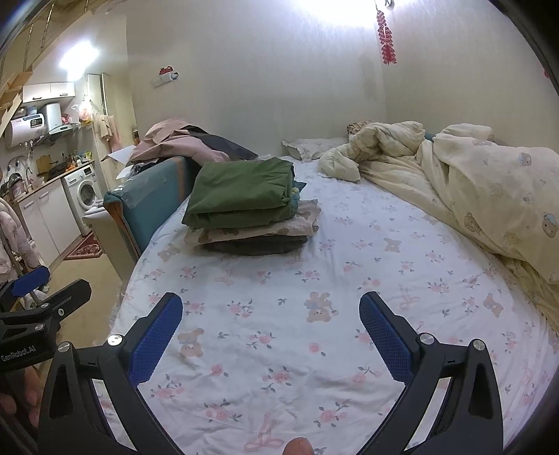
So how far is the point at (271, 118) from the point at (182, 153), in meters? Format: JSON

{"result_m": 0.845}

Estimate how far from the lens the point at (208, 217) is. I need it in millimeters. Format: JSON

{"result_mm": 498}

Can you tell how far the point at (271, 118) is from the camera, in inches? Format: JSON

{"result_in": 57.4}

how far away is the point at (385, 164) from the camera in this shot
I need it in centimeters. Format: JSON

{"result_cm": 84.8}

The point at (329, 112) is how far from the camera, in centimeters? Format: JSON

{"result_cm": 144.2}

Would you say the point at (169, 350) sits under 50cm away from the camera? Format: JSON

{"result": true}

